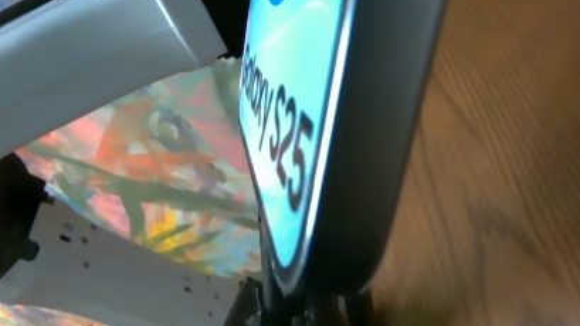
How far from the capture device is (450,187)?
0.47 meters

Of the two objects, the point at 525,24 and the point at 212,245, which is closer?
the point at 525,24

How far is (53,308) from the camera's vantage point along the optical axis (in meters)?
0.31

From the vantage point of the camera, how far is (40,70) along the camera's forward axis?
8.27 inches

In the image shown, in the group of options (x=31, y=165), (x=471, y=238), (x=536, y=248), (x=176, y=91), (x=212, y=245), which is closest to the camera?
(x=536, y=248)

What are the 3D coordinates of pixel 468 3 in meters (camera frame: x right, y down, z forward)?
(0.202, -0.181, 0.523)

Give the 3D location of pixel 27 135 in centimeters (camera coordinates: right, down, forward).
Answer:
(-13.7, -1.4, 23.2)

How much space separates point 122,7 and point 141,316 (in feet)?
0.76

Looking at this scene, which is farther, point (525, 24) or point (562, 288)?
point (525, 24)

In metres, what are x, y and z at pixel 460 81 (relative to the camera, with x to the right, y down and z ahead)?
(0.181, -0.087, 0.497)

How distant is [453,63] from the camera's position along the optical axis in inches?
20.31

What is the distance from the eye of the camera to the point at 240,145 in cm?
106.1

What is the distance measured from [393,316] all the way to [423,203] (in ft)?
0.39

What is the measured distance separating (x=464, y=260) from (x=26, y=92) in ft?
1.23

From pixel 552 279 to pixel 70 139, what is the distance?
3.115 feet

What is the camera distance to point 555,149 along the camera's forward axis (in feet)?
1.26

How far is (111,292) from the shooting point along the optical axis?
32.4 centimetres

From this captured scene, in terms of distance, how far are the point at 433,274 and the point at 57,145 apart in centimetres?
87.6

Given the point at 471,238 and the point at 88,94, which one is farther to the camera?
the point at 471,238

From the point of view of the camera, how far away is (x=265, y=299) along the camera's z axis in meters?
0.09

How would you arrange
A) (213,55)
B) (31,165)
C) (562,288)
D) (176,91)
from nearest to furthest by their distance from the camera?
1. (213,55)
2. (562,288)
3. (176,91)
4. (31,165)

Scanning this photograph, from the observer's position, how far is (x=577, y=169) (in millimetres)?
363

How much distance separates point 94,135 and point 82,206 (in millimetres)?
265
